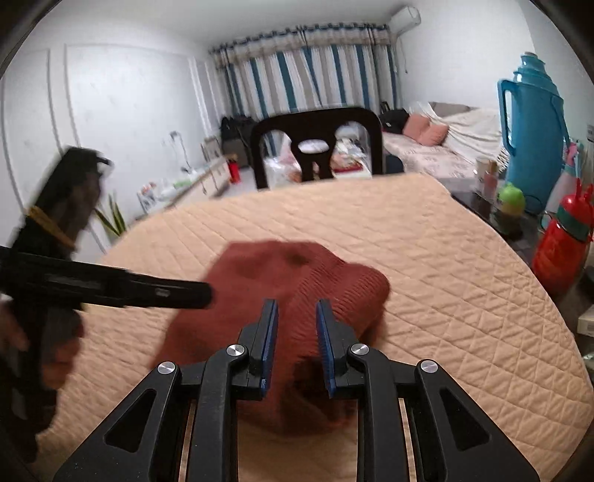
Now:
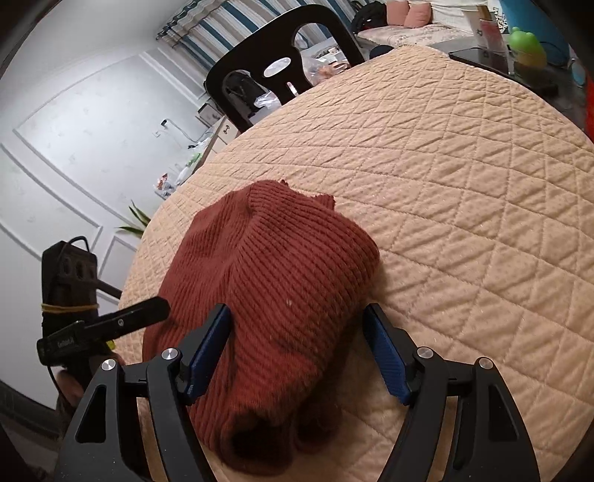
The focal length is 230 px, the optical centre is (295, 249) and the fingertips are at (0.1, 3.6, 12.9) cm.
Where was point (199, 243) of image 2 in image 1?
[242, 266]
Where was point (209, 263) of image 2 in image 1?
[256, 284]
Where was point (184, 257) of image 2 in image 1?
[225, 270]
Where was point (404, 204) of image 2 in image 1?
[400, 288]
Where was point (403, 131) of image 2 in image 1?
[407, 243]
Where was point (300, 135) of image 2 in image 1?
[327, 217]
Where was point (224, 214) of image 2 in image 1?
[268, 253]
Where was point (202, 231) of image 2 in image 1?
[245, 258]
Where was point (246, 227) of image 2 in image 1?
[297, 270]
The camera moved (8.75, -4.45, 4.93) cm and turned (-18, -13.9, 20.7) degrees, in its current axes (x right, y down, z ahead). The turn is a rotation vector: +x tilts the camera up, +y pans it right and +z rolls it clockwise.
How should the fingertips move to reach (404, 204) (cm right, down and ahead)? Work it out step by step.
Match in image 1: (400, 288)
Lens distortion: too large to triangulate
Estimated depth ≈ 13.8 cm
Right of the camera ≈ 7.2 cm
Down from the camera ≈ -3.0 cm
Offset = (right, down, depth) - fingertips = (7.2, -3.0, 13.8) - (0.1, 3.6, 12.9) = (7.1, -6.6, 0.9) cm
Between the fingers? no
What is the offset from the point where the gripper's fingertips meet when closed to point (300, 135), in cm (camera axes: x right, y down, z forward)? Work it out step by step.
Match in image 1: (327, 217)
Lens distortion: small
Without the rotation = (327, 217) rotated by (18, 13.9, -20.7) degrees = (363, 111)
Disparity in x = 363 - 300 = 63 px
Pixels from centre = 363 - 295 = 68 px
Depth = (focal length * move right - pixels from centre * move ahead) / disparity = (230 * 8.75 - 68 * 4.93) / 63 = (2012.5 - 335.24) / 63 = 1677.26 / 63 = 26.6 cm
Right of the camera ≈ 0.7 cm
Down from the camera ≈ -14.4 cm
Offset = (right, down, depth) - fingertips = (0.7, -14.4, 26.6) - (0.1, 3.6, 12.9) = (0.6, -18.0, 13.7) cm
Between the fingers? no
